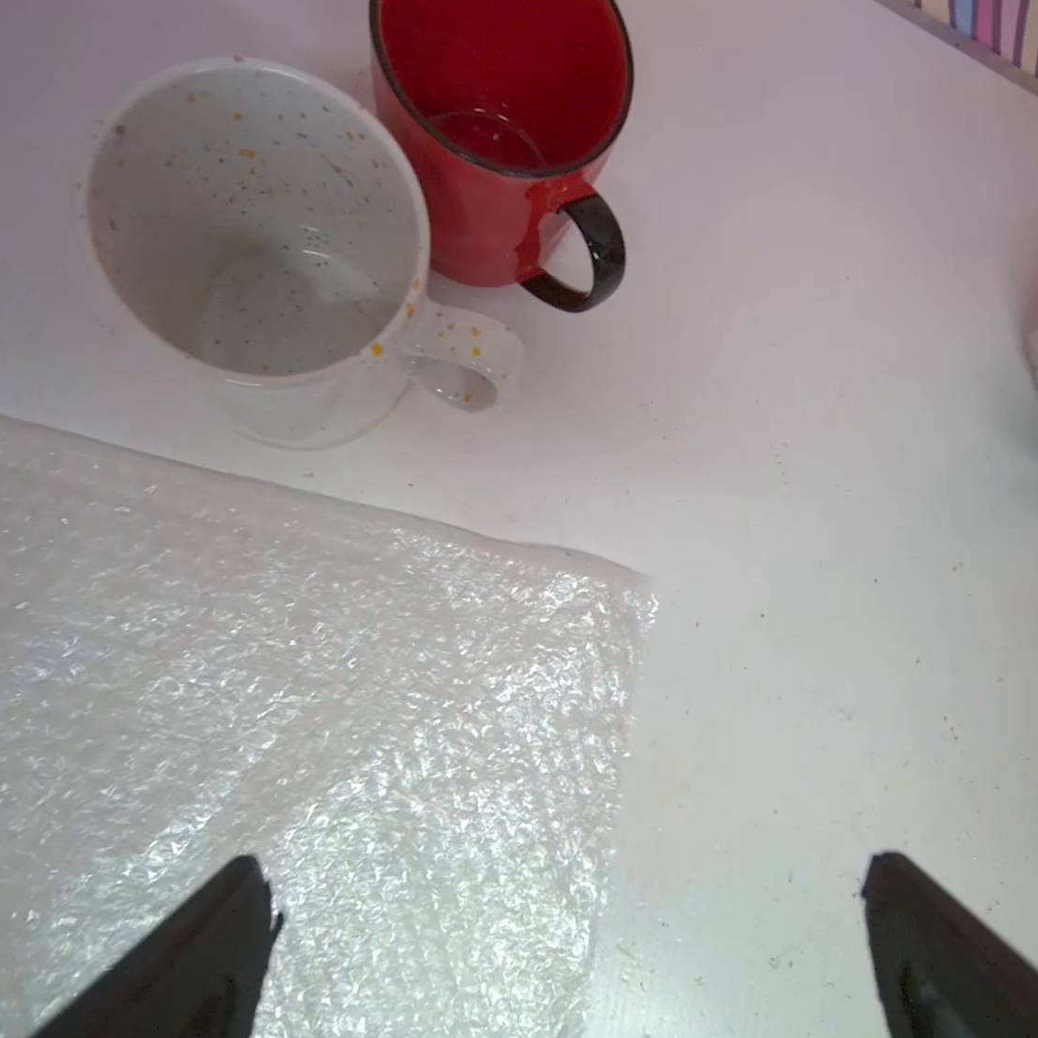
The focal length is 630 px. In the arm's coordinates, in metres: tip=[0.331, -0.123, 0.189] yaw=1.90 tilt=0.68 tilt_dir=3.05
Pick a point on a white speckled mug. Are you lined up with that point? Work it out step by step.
White speckled mug: at (255, 243)
Where the gripper would land, going straight down: (434, 732)
Error right in the picture ~ -0.074 m
Error up in the picture ~ 0.177 m
Picture right, in the arm's axes = (cos(yaw), sin(yaw)) = (cos(1.90), sin(1.90)) = (-0.323, 0.946)
Picture up, in the arm's axes = (-sin(yaw), cos(yaw)) = (-0.946, -0.323)
Move = error right * picture right + error up * picture up = -0.074 * (-0.323, 0.946) + 0.177 * (-0.946, -0.323) = (-0.144, -0.127) m
Target = tip + move = (0.331, -0.123) + (-0.144, -0.127) = (0.187, -0.250) m
Distance to move = sqrt((-0.144)**2 + (-0.127)**2) = 0.192 m
Lined up (within 0.02 m)? 0.192 >= 0.02, so no
